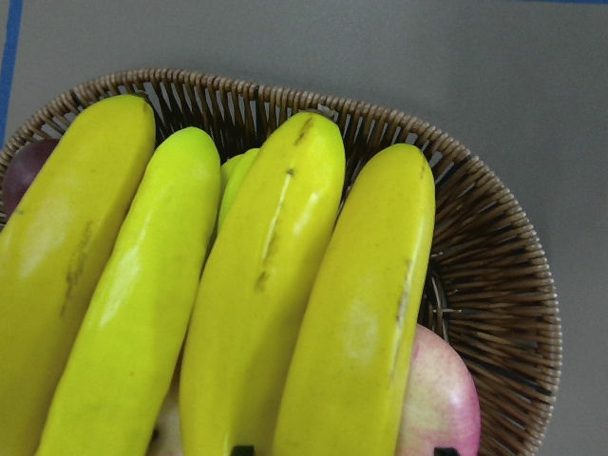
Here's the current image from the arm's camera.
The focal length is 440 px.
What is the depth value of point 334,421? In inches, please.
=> 5.3 inches
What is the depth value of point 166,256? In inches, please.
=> 6.4 inches
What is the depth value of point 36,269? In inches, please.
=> 6.2 inches
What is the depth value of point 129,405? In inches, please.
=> 5.9 inches
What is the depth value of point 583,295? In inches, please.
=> 9.2 inches
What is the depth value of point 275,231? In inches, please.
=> 6.0 inches
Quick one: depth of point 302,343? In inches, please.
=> 5.7 inches
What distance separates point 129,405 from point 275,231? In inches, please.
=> 3.0 inches
